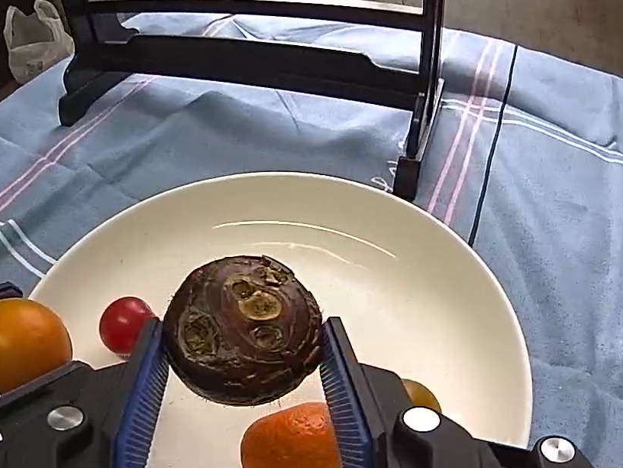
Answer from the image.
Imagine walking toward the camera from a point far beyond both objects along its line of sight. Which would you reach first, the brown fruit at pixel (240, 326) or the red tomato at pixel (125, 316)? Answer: The red tomato.
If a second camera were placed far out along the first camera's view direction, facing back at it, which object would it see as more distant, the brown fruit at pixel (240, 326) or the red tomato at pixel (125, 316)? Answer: The brown fruit.
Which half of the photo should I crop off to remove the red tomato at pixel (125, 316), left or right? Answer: Left.
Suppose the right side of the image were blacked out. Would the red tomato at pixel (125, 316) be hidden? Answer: No.
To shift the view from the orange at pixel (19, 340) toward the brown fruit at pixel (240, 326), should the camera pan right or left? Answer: Right.
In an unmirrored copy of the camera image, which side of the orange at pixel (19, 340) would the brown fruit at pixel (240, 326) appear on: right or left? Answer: Right.
